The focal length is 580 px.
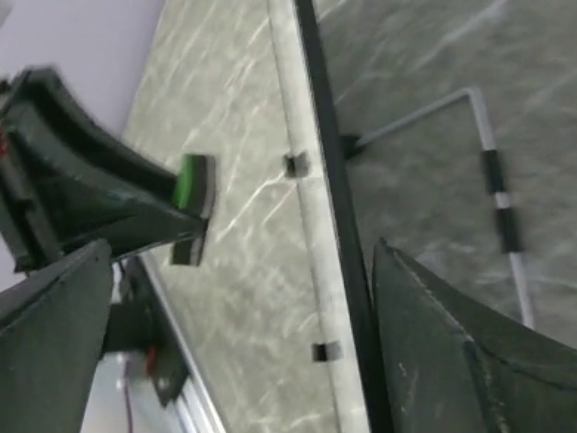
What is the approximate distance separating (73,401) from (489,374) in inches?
3.25

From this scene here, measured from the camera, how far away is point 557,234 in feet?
1.051

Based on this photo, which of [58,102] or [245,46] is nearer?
[58,102]

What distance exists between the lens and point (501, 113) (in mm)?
348

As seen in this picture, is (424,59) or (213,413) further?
(213,413)

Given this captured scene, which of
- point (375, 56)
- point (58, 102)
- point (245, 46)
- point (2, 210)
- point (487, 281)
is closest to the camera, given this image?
point (2, 210)

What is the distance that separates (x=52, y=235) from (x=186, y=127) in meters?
0.391

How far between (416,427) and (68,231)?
24.5 centimetres

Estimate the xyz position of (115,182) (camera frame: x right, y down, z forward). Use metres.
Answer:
(-0.091, -0.018, 0.301)

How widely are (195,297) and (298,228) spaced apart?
0.197 m

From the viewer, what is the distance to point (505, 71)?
1.135 ft

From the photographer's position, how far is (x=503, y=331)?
9.1 cm

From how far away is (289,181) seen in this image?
20.03 inches

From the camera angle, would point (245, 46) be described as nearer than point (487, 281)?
No

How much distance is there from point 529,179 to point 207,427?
0.423 metres

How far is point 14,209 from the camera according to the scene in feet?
0.943

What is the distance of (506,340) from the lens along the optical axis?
86 mm

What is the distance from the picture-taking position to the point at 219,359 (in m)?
0.597

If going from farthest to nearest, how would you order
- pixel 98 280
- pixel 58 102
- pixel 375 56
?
pixel 375 56
pixel 58 102
pixel 98 280

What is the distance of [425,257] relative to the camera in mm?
390

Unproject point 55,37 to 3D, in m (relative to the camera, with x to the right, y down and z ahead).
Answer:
(-0.303, -0.232, 0.725)

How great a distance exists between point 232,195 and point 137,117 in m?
0.282

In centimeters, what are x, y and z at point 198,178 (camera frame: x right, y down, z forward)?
(-5.0, -2.1, 31.9)
